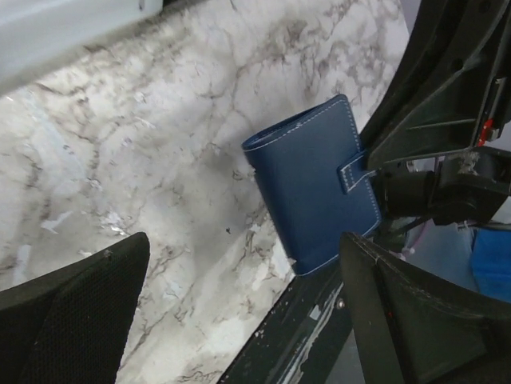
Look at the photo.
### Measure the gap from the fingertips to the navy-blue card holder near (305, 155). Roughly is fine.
~8 cm

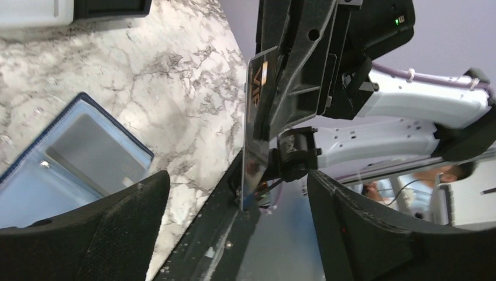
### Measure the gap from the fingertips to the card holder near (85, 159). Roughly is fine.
~16 cm

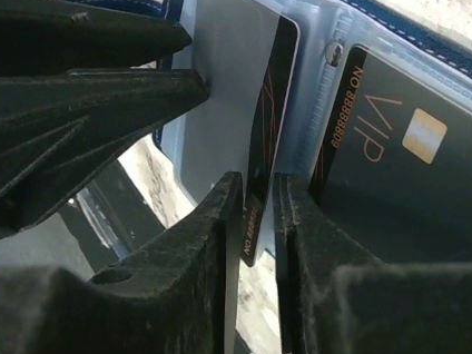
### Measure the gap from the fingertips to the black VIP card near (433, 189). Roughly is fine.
~6 cm

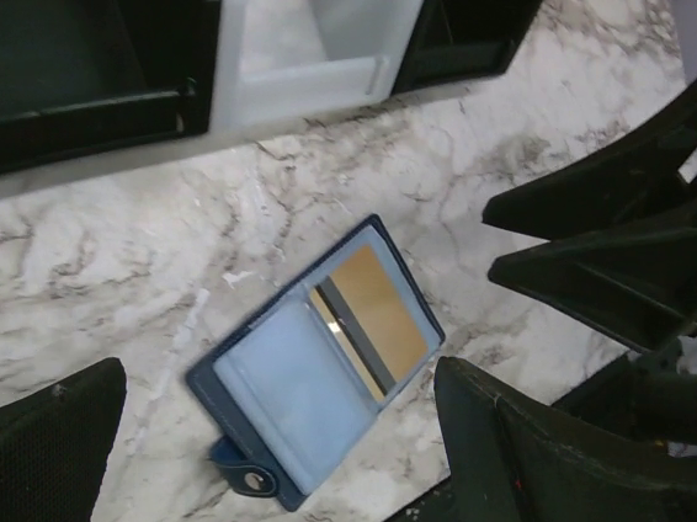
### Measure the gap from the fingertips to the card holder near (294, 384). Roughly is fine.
~15 cm

